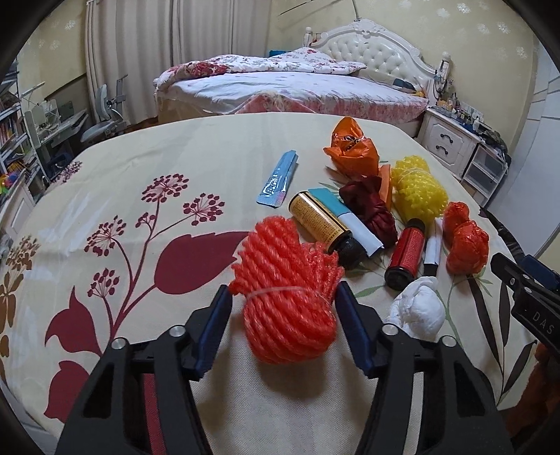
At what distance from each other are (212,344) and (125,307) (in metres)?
0.097

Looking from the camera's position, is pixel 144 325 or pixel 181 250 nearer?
pixel 144 325

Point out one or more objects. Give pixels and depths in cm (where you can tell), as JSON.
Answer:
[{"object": "white tissue wad", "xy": [417, 308], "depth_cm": 9.9}, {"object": "yellow foam net", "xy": [418, 187]}, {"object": "orange bag", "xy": [354, 147], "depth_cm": 21.1}, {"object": "red bottle", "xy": [406, 252], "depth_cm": 13.9}, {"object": "blue wrapper", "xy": [278, 179], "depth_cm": 21.6}, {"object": "yellow-labelled bottle", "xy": [322, 221], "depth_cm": 15.7}]

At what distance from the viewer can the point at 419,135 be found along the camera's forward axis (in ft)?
4.751

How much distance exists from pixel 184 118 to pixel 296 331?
1427mm

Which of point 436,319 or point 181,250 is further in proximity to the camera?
point 181,250

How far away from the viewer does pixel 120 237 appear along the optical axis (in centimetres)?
15.9

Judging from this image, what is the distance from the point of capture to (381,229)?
16.4 cm

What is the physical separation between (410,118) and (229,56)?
5.434 ft

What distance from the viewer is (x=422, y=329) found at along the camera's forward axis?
0.095 meters

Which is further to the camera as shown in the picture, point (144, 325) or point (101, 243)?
point (101, 243)

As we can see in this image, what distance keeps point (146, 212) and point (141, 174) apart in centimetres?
8.9

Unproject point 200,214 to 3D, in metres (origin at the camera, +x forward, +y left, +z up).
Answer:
(0.185, 0.076, 0.019)

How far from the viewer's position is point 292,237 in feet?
0.358

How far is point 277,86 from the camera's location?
61.1 cm

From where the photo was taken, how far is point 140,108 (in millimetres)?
1854

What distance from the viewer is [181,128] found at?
1.093 feet

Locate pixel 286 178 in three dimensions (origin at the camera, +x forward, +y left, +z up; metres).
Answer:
(0.219, -0.004, 0.059)
